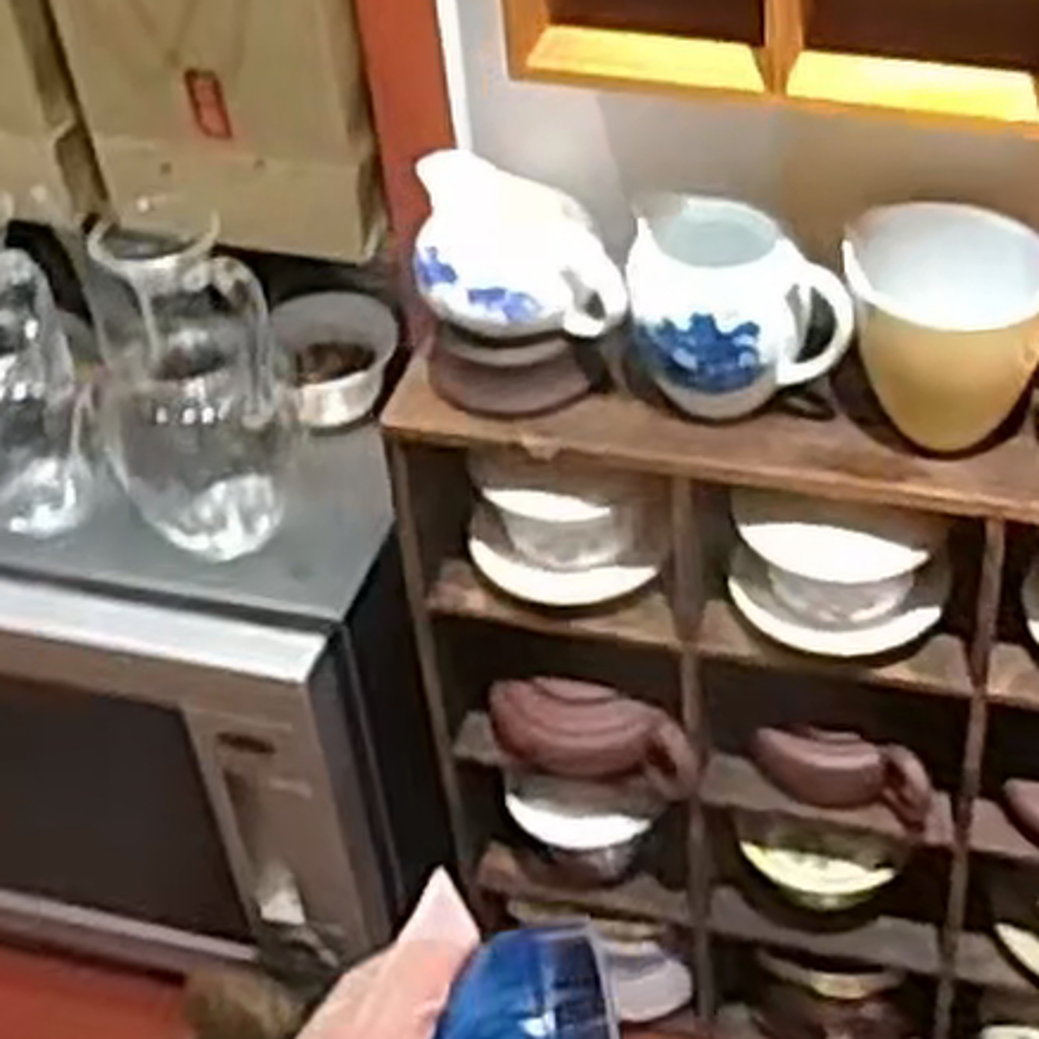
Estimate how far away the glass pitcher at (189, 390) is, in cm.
81.5
